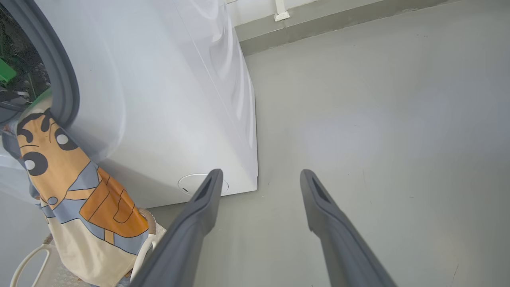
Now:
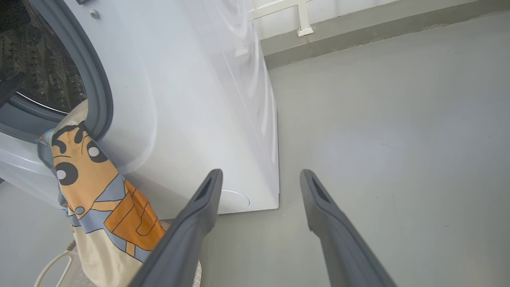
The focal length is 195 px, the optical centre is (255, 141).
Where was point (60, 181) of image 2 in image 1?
[29, 171]
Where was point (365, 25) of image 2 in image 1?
[339, 9]
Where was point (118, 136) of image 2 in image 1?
[88, 124]
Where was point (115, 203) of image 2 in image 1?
[89, 191]
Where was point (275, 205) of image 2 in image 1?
[254, 188]
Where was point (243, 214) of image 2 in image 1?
[223, 198]
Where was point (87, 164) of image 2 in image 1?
[56, 152]
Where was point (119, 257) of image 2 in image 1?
[98, 246]
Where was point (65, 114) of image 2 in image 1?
[29, 103]
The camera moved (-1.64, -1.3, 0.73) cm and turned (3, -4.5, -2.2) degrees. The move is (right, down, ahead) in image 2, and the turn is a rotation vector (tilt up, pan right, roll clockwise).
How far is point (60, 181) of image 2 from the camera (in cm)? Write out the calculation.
Match in image 1: (29, 171)
Lens distortion: too large to triangulate
Estimated depth ≈ 28.2 cm
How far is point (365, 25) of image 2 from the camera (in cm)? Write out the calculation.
Match in image 1: (339, 9)
Lens distortion: small
With the camera's turn undone = (339, 9) rotated by (-3, 4.5, 2.2) degrees = (360, 22)
Disparity in x = 360 − 365 = -5 px, too small to triangulate
Estimated depth ≈ 72.4 cm
